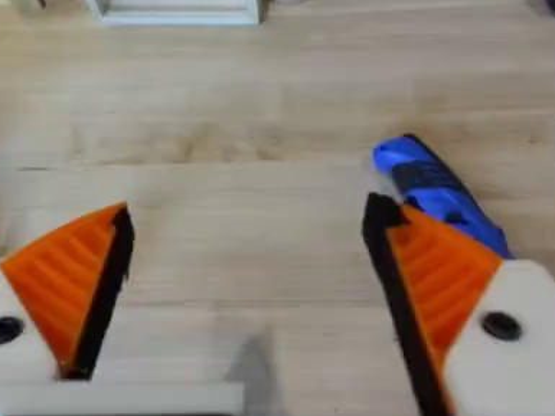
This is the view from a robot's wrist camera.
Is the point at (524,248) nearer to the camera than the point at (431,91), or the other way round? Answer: the point at (524,248)
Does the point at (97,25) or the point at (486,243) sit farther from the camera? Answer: The more distant is the point at (97,25).
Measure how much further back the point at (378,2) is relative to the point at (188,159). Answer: by 0.084 metres
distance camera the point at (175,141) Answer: 0.507 metres from the camera.
